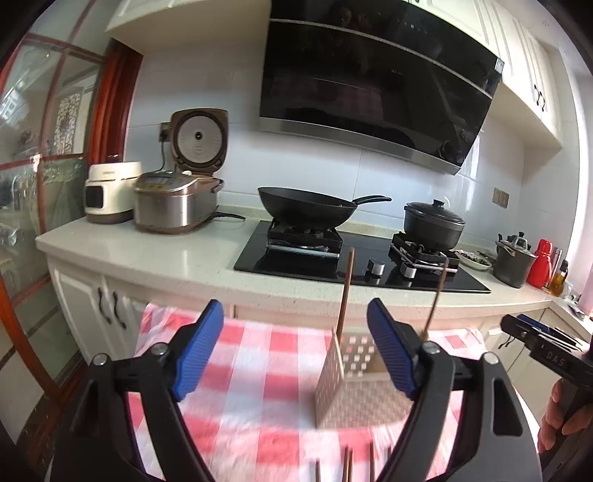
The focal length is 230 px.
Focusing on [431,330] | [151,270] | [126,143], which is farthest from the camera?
[126,143]

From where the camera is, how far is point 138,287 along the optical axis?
0.446 m

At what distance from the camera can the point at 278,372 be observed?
35.2 cm

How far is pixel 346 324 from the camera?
0.459 metres

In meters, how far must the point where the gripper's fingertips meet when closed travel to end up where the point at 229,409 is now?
0.265

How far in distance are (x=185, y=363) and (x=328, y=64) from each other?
32.75 inches

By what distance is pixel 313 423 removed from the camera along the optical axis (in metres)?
0.259

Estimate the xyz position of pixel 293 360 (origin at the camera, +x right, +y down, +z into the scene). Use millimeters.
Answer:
(-4, 215, 387)

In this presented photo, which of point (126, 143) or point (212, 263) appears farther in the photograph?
point (126, 143)

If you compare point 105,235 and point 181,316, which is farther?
point 105,235

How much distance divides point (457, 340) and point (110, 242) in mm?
1002

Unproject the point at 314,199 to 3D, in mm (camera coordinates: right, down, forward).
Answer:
(68, -156, 797)

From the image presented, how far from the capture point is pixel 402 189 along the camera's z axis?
0.955 metres

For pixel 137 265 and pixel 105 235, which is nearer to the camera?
pixel 137 265

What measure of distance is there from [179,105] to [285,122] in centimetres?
52.7

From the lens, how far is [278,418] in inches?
10.31

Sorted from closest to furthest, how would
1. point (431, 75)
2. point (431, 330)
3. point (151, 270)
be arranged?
point (151, 270) < point (431, 330) < point (431, 75)

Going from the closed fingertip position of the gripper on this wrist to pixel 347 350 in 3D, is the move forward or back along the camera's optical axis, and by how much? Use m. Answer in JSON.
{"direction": "forward", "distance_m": 0.149}

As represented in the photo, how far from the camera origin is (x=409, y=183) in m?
0.945

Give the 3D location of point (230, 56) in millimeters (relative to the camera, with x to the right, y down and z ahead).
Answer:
(-291, -840, 736)

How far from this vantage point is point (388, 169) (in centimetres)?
92.6

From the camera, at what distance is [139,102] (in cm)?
78.4

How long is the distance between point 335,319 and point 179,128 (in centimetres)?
87.4

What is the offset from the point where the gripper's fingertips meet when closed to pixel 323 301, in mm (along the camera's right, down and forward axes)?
(54, 78, 304)

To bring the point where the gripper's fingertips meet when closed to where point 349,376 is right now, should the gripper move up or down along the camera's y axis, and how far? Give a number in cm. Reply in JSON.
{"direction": "down", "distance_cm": 9.9}

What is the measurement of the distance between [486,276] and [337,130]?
0.831 metres

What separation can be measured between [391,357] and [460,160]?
1.066 metres
